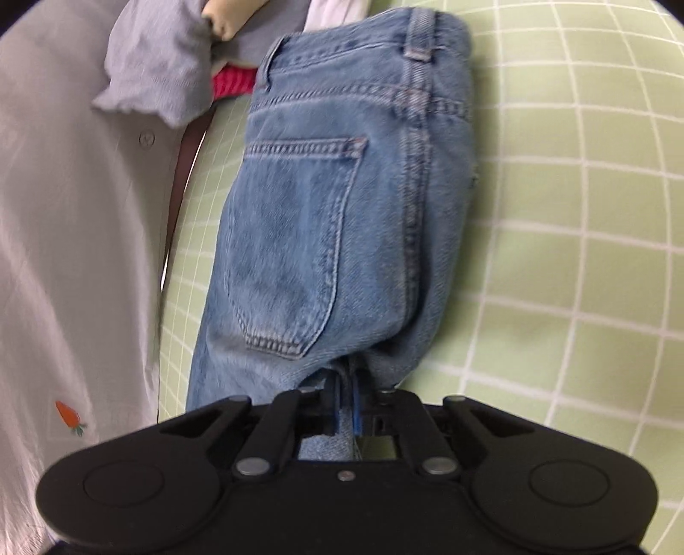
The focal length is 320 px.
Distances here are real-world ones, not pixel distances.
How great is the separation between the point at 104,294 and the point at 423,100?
17.38 inches

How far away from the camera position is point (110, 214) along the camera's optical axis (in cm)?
33.2

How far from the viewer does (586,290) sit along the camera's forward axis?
11.4cm

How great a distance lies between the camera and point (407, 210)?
0.421 feet

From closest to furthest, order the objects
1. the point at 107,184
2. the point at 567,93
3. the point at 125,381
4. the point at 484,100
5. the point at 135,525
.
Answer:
the point at 135,525 → the point at 567,93 → the point at 484,100 → the point at 107,184 → the point at 125,381

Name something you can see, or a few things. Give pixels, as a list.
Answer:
- jeans (325, 223)
- pale grey sheet (64, 256)

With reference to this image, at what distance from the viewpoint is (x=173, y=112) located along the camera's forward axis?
222mm

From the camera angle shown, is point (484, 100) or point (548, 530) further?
point (484, 100)

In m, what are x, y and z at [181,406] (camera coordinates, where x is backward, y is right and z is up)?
(-0.345, -0.213, -0.137)

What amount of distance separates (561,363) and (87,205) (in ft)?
1.64

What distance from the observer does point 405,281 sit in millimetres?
132

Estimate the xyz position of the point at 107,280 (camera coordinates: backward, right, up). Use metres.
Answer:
(-0.346, -0.334, 0.023)

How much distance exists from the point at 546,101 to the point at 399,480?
0.19m

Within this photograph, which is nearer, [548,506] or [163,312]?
[548,506]

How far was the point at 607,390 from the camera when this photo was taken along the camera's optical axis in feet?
0.33

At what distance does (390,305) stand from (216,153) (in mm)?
384

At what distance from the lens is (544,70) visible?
128 millimetres

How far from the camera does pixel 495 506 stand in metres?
0.04
